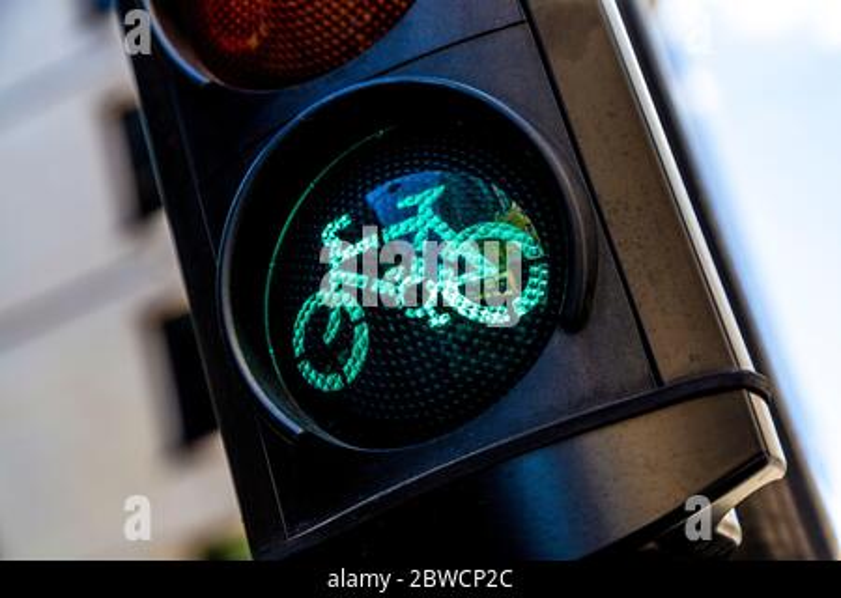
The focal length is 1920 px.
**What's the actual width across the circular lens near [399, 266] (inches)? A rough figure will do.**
8 in

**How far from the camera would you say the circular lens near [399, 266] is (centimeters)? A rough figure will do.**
103 cm

